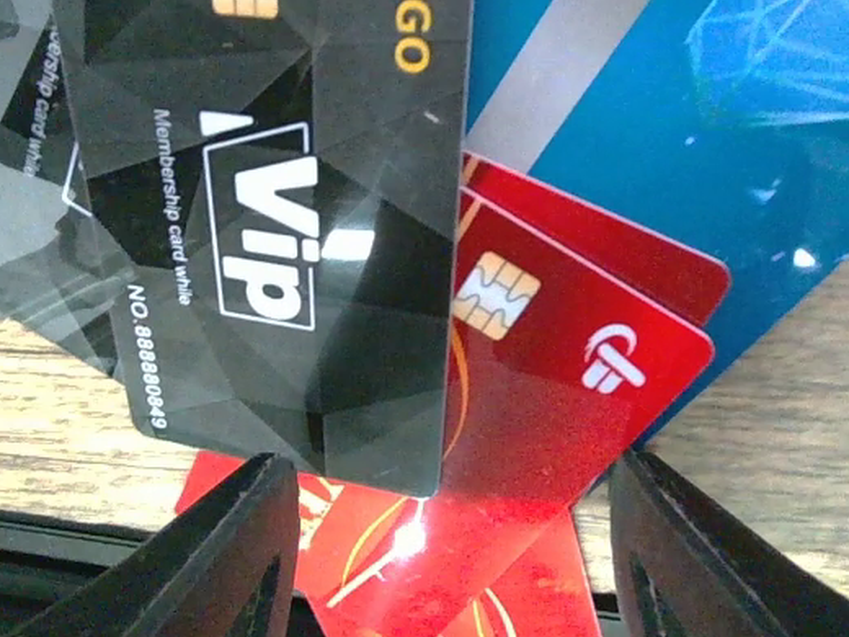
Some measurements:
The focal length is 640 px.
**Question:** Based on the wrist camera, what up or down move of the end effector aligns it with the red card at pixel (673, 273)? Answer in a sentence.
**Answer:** In the end effector frame, the vertical misalignment between the approach axis and the red card at pixel (673, 273) is 38 mm up.

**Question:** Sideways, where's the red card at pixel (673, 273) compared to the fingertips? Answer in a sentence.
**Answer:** The arm's lateral step to align the jaws with the red card at pixel (673, 273) is 26 mm to the right.

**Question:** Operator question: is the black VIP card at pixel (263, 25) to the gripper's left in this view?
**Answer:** Yes.

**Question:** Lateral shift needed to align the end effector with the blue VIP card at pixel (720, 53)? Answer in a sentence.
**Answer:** Measured sideways from the fingers, the position of the blue VIP card at pixel (720, 53) is 27 mm to the right.

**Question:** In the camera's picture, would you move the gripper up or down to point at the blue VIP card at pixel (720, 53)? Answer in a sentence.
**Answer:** To face the blue VIP card at pixel (720, 53) head-on, the arm should shift in its camera frame up.

